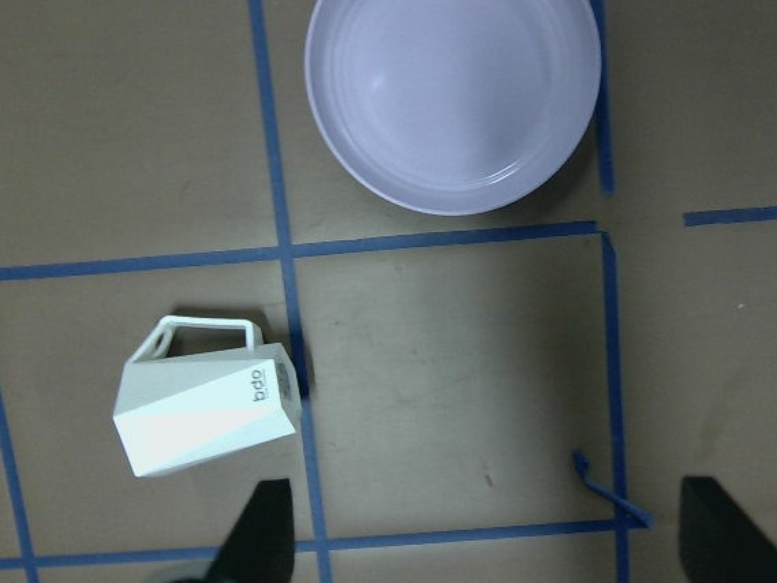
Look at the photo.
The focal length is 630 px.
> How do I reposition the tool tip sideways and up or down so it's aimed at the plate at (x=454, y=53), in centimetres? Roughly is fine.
left 0, up 17
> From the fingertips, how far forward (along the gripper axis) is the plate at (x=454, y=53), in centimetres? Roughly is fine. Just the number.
30
